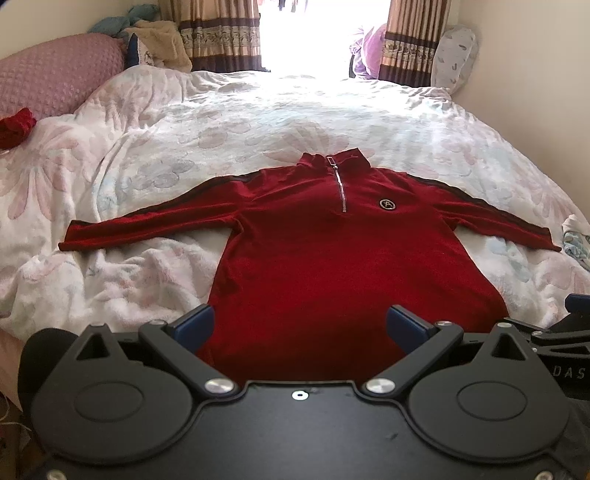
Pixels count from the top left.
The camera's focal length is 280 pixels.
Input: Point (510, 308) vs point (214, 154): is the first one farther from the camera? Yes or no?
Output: no
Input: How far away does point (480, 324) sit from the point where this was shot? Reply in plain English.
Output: Maybe 33.1 centimetres.
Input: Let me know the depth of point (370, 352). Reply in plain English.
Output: Close to 32.2 centimetres.
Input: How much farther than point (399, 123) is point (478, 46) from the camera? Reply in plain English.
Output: Roughly 49.9 centimetres.
